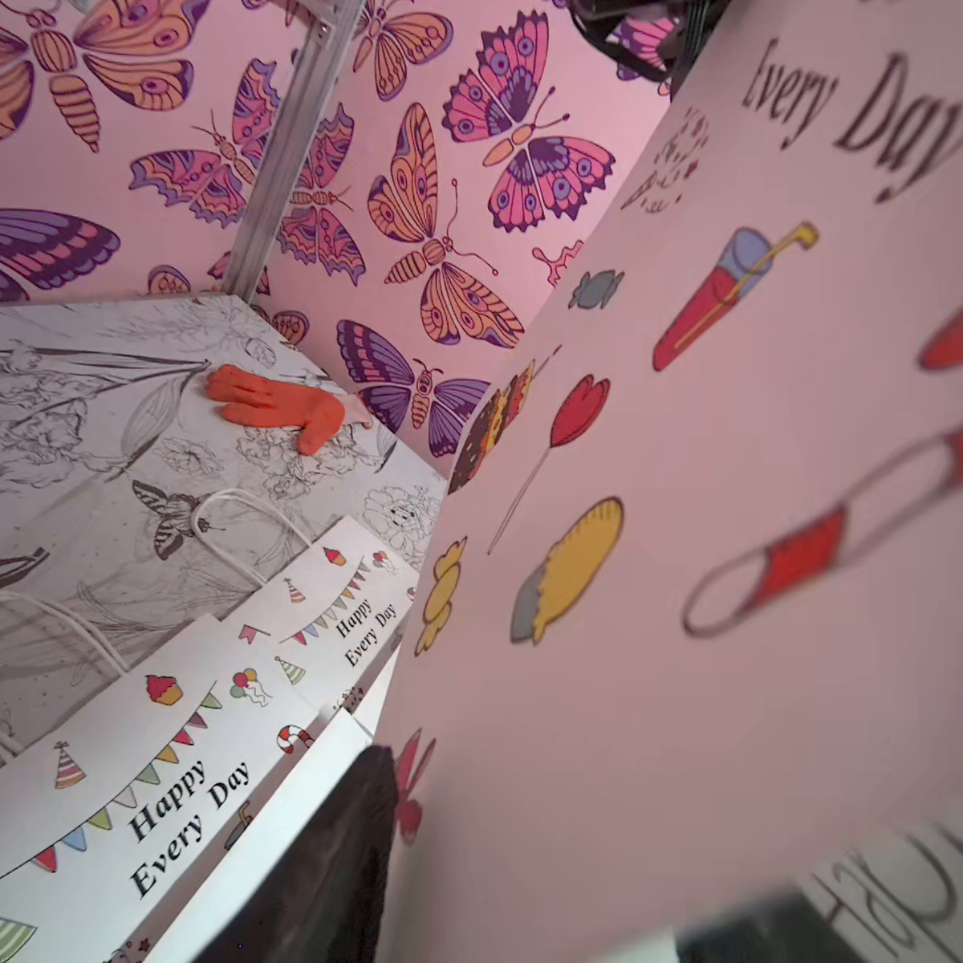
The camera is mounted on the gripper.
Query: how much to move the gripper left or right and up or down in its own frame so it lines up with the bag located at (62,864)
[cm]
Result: 26.9 centimetres to the left and 24.1 centimetres down
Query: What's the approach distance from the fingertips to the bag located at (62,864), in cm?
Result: 12.0 centimetres
